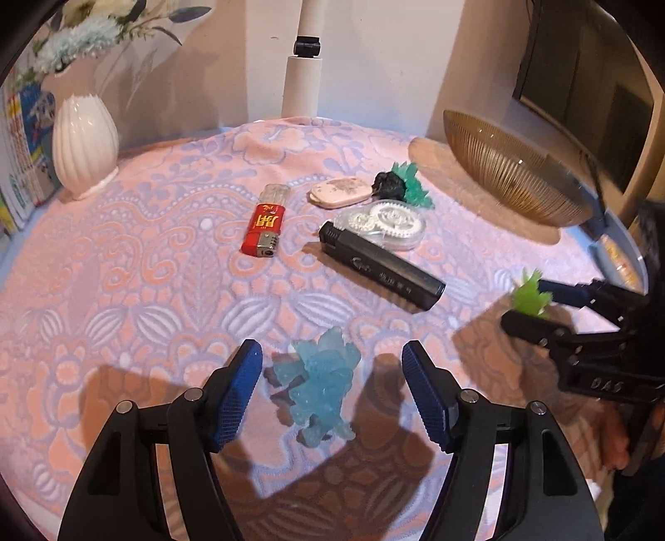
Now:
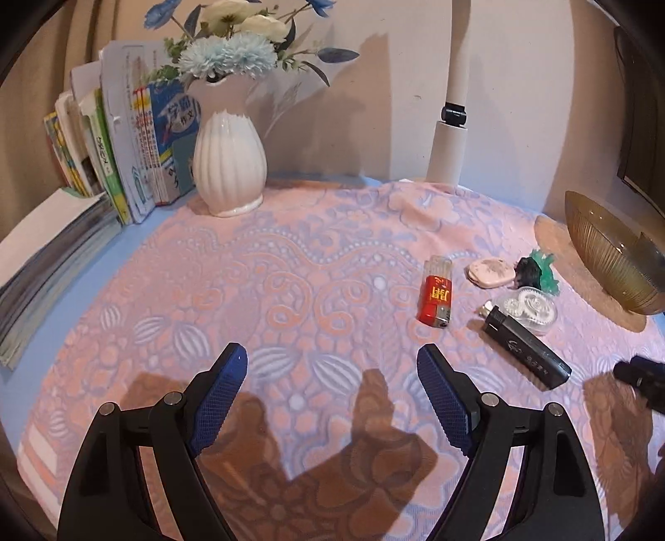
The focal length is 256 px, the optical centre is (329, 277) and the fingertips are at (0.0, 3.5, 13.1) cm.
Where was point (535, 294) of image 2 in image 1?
[393, 206]
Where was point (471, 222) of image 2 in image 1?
[322, 146]
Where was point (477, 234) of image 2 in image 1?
[328, 157]
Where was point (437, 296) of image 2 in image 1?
[262, 223]
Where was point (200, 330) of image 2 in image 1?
[54, 311]
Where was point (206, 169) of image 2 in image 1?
[61, 156]
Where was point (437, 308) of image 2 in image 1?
[260, 235]
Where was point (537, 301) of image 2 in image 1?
[396, 213]
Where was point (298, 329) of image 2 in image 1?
[126, 287]
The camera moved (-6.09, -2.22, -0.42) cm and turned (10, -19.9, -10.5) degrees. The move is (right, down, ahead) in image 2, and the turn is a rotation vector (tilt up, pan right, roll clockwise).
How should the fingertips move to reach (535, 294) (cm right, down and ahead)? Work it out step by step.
In image 1: (393, 206)
Lens distortion: too large to triangulate
Depth by eye ~ 17.1 cm
Right of the camera ~ 18.1 cm
Down from the camera ~ 1.4 cm
Offset = (right, down, depth) - fingertips = (18.1, 1.4, 17.1) - (0.0, 3.5, 13.1) = (18.1, -2.1, 4.0) cm
Would the fingertips close on that exact spot? no
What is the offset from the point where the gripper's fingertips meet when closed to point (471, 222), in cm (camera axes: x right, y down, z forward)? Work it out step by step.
In image 1: (322, 146)
Lens distortion: too large to triangulate
Depth by eye ~ 25.6 cm
Right of the camera ~ 16.2 cm
Down from the camera ~ -6.4 cm
Offset = (right, down, depth) - fingertips = (16.2, -6.4, 25.6) - (0.0, 3.5, 13.1) = (16.2, -9.9, 12.5) cm
Would the fingertips close on that exact spot? no
